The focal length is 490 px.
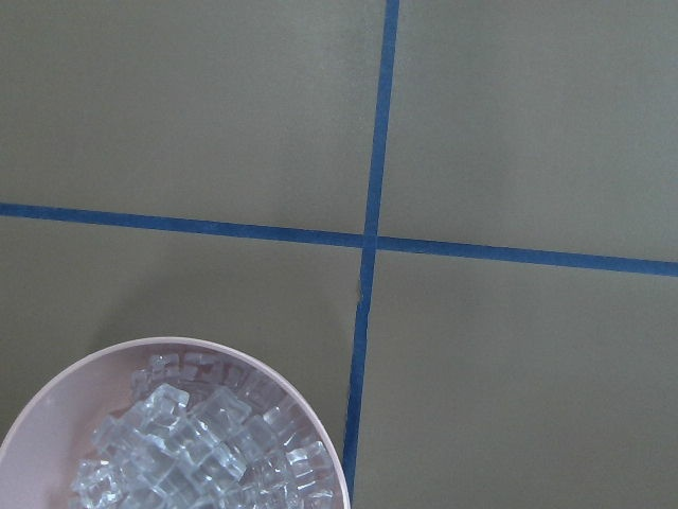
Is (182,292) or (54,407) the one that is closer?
(54,407)

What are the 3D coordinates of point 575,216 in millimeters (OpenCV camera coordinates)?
(173, -26, 360)

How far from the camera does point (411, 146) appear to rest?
36.9cm

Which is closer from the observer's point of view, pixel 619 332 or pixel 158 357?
pixel 158 357

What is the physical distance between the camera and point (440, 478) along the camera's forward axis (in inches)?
13.83

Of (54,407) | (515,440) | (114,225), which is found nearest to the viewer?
(54,407)

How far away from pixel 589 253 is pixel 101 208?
368mm

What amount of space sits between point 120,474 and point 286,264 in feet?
0.568

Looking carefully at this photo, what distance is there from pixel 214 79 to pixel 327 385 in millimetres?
249

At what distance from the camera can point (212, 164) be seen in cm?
37.5

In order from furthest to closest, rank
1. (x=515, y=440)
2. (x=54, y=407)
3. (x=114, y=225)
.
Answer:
1. (x=114, y=225)
2. (x=515, y=440)
3. (x=54, y=407)

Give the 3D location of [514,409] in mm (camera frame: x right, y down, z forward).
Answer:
(125, 113, 353)

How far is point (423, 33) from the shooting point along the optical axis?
14.76 inches

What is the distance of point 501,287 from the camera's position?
1.179 feet

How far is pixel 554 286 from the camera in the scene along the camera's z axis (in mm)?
358

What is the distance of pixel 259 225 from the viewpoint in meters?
0.370

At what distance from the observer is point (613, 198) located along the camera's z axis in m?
0.360

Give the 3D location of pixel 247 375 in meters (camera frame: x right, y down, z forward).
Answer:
(-0.058, 0.076, 0.304)

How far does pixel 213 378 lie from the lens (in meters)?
0.311

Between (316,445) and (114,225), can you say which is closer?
(316,445)

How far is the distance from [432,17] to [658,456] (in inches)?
14.24

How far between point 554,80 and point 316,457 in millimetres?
317
